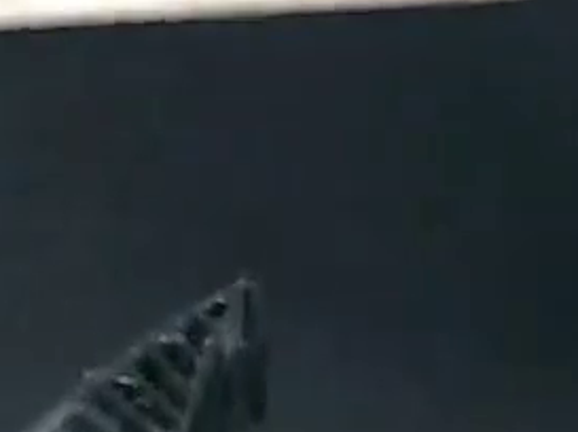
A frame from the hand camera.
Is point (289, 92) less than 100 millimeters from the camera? No.
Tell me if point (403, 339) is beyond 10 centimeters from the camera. Yes.
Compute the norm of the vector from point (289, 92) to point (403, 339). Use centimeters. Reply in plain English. The Euclidean distance from point (289, 92) to point (403, 339) measures 7.0 centimeters.
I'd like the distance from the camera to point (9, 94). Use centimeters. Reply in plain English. The camera is separated from point (9, 94) by 25.5 centimeters.
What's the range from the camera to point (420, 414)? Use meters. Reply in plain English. The distance between the lens and point (420, 414) is 0.239 meters.
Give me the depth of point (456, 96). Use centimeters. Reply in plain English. Along the camera's viewing axis, point (456, 96) is 24.6 centimeters out.
